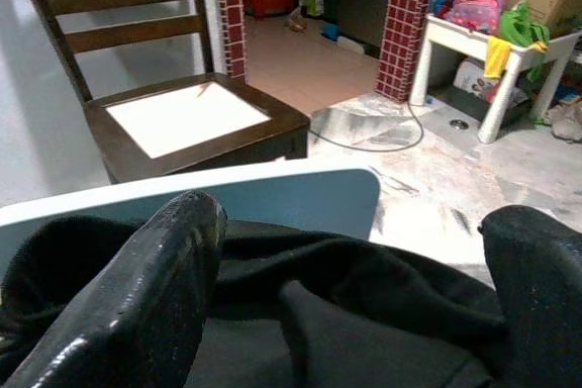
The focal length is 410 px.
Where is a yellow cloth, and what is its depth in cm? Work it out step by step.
Position in the image: (499, 50)
Endpoints: (495, 78), (500, 39)
Size in the image = sqrt((500 - 495)^2 + (78 - 39)^2) = 39 px
True size: about 13.4 cm
Depth = focal length * true size / size in the image = 410 * 13.4 / 39 = 140.9 cm
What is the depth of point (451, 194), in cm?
138.5
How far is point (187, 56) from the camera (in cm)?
113.8
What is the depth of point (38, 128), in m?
1.002
